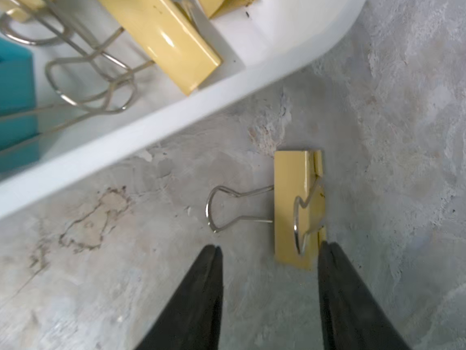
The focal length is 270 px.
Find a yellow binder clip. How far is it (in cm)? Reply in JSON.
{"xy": [292, 192], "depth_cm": 12.6}
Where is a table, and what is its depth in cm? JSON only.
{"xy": [418, 179], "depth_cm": 17.9}
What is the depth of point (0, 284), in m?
0.10
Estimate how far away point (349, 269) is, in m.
0.08
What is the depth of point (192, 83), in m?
0.12
